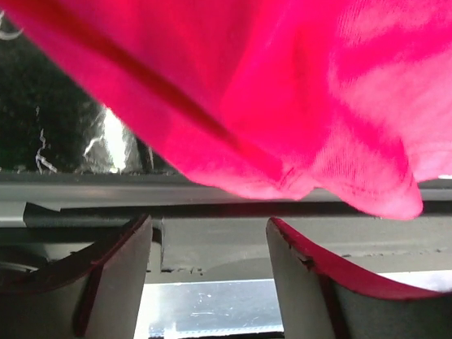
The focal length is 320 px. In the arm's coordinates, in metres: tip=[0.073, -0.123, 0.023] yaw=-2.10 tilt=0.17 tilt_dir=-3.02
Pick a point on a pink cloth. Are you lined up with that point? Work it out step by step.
Pink cloth: pixel (274, 90)
Going straight down, the gripper lands at: (205, 185)
Error right in the picture ≈ 0.021 m
Error up in the picture ≈ 0.071 m
Picture right, in the arm's axes = (cos(yaw), sin(yaw)) = (cos(-2.10), sin(-2.10)) = (-0.505, -0.863)
Picture up, in the arm's axes = (-sin(yaw), cos(yaw)) = (0.863, -0.505)
Move = error right × picture right + error up × picture up = 0.021 × (-0.505, -0.863) + 0.071 × (0.863, -0.505) = (0.051, -0.054) m
New position = tip + move = (0.073, -0.123) + (0.051, -0.054) = (0.124, -0.177) m
Length of the move = √(0.051² + (-0.054)²) = 0.074 m
Lined up (within 0.02 m)? 0.074 ≥ 0.02, so no
